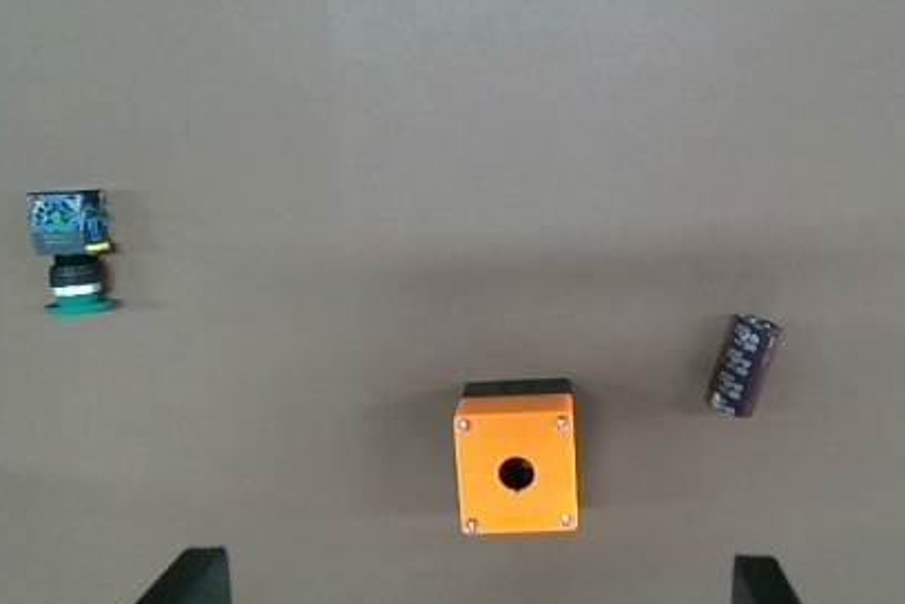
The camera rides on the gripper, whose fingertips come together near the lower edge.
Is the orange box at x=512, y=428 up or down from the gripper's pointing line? down
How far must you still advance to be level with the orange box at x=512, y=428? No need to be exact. 34 cm
